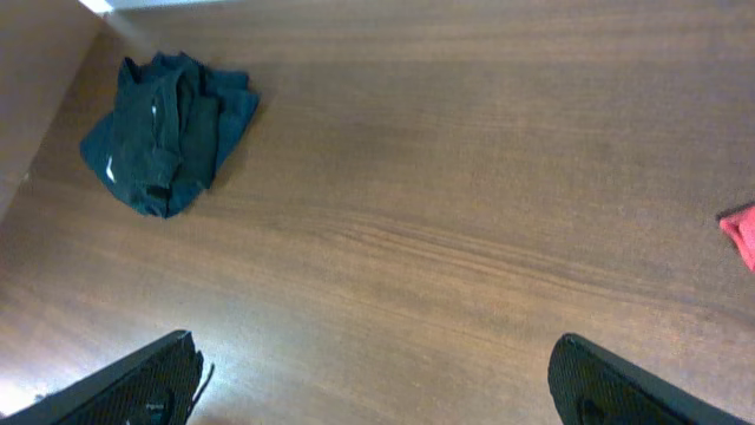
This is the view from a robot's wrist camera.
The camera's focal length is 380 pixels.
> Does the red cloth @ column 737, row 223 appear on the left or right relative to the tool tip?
right
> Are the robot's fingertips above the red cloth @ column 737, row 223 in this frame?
no
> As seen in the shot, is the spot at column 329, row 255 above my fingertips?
yes
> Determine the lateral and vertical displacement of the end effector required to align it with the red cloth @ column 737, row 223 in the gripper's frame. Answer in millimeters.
right: 329, down: 82
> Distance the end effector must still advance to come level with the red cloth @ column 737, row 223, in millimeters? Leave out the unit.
240
